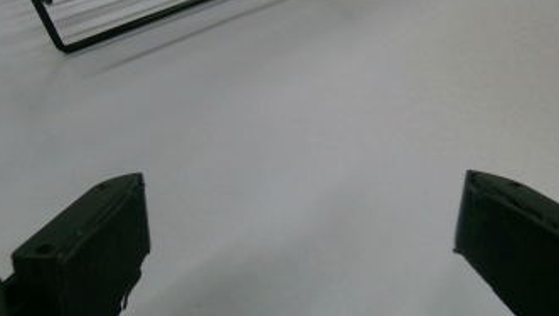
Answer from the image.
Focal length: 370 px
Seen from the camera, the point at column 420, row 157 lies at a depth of 17 cm.
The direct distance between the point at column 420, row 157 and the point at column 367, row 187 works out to 3 cm.
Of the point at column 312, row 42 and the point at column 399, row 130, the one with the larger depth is the point at column 312, row 42.
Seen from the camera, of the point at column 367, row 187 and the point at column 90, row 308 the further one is the point at column 367, row 187.
